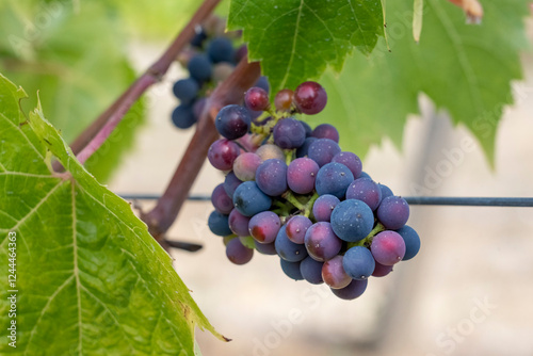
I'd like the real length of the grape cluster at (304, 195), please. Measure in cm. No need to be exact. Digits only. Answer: 7
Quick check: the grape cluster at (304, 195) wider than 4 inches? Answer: no
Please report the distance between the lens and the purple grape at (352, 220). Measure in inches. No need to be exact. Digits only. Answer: 10
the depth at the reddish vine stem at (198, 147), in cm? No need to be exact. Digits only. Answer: 34
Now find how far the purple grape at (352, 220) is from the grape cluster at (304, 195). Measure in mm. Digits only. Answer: 30
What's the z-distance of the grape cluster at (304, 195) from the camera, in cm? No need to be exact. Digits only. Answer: 29
